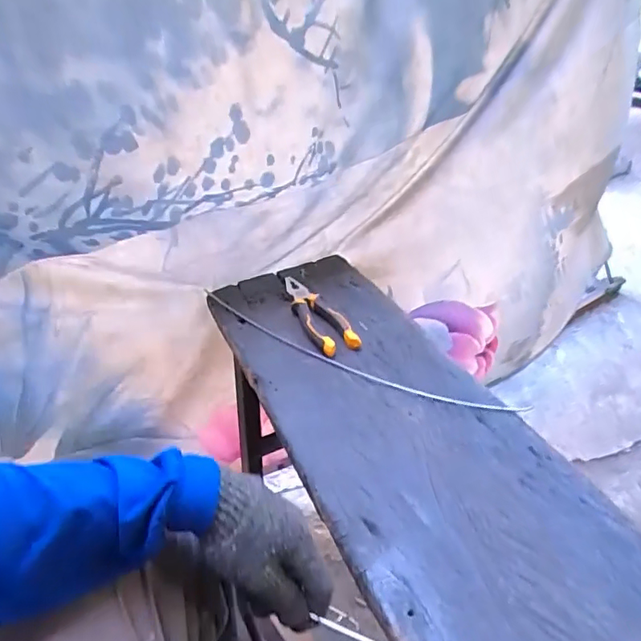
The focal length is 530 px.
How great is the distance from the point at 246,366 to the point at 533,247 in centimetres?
59.2

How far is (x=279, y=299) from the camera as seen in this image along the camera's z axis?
0.849 meters

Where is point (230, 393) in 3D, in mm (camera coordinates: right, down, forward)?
(-155, 126, 911)

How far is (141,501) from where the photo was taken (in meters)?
0.380

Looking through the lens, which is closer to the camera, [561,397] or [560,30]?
[560,30]

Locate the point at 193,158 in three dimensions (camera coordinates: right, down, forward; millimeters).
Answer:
(-157, -201, 659)

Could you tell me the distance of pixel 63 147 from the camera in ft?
1.840

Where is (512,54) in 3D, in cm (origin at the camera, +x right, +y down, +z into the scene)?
(31.6, -43.7, 87.0)

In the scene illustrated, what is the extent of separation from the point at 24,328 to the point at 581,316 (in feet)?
4.154

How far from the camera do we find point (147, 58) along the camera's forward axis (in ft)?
1.900

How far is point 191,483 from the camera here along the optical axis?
0.394 metres

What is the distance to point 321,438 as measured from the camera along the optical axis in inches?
24.22

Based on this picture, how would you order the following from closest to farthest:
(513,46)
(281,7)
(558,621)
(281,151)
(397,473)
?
(558,621) < (397,473) < (281,7) < (281,151) < (513,46)

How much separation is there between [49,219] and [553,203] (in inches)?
32.90

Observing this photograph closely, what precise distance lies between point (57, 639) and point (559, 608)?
39.2 cm

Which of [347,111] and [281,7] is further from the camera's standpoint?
[347,111]

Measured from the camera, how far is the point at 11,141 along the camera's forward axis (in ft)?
1.735

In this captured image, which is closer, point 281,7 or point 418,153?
point 281,7

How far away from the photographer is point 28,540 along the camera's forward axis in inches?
13.98

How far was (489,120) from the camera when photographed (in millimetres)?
897

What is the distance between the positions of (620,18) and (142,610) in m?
1.152

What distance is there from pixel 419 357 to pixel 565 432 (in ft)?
1.784

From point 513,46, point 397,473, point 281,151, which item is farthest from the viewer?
point 513,46
